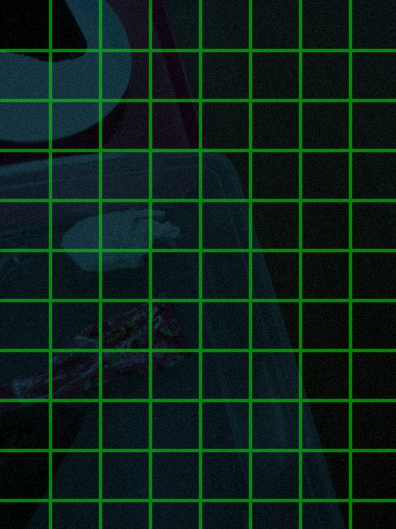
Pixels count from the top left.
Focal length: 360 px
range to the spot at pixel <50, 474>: 0.076 metres
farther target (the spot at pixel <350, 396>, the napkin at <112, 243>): The spot at pixel <350, 396>
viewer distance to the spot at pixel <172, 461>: 0.290 metres
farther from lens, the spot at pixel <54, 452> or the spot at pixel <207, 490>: The spot at pixel <207, 490>
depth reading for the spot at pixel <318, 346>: 0.362 metres
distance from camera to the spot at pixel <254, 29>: 0.407 metres
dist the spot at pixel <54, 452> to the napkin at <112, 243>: 0.196 metres
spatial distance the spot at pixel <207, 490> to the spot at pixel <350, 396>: 0.167 metres
